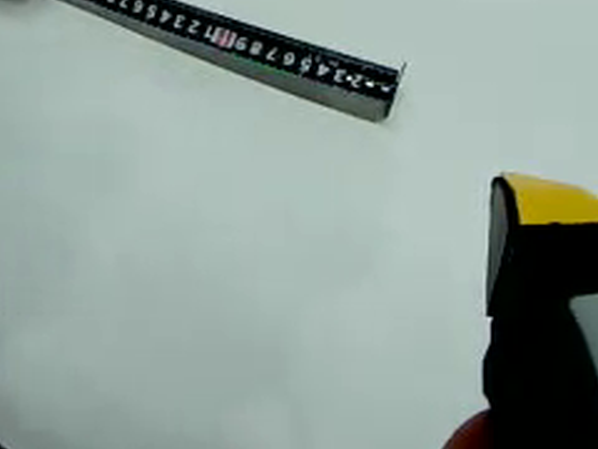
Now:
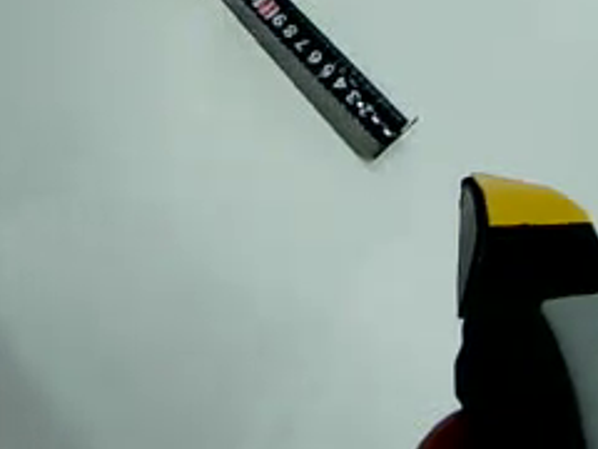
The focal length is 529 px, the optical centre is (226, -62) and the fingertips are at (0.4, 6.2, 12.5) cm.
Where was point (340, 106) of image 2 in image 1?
[331, 88]
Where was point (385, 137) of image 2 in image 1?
[386, 94]
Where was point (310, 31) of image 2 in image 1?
[274, 39]
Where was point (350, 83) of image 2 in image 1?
[331, 65]
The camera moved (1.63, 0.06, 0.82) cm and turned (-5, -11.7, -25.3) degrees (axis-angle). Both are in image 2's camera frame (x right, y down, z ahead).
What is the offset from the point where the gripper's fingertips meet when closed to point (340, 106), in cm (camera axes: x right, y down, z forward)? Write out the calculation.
Match in image 1: (331, 88)
Lens distortion: too large to triangulate
Estimated depth ≈ 25.1 cm
Right of the camera ≈ 5.7 cm
Down from the camera ≈ 8.4 cm
From the fingertips = (right, down, depth) - fingertips = (5.7, 8.4, 25.1) - (0.4, 6.2, 12.5) = (5.3, 2.2, 12.6) cm
Would closing now pinch that exact spot? no
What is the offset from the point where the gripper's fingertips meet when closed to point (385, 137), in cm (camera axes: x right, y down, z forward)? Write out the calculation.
Match in image 1: (386, 94)
Lens distortion: too large to triangulate
Estimated depth ≈ 23.9 cm
Right of the camera ≈ 7.8 cm
Down from the camera ≈ 9.8 cm
From the fingertips = (right, down, depth) - fingertips = (7.8, 9.8, 23.9) - (0.4, 6.2, 12.5) = (7.4, 3.6, 11.4) cm
Would closing now pinch that exact spot? no
